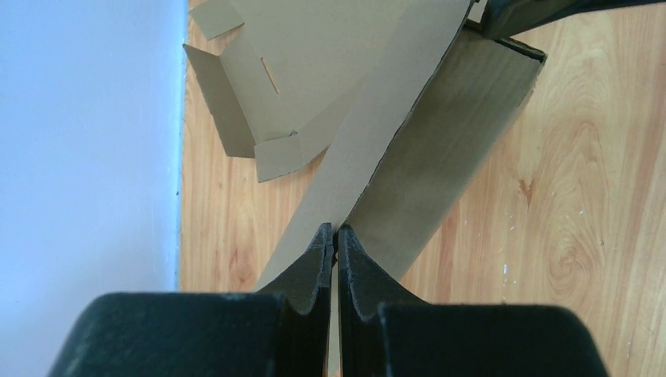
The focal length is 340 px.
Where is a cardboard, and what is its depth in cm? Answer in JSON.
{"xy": [398, 166], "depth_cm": 14.6}
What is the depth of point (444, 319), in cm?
3.2
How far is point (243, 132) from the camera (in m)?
0.450
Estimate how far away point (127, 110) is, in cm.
50.8
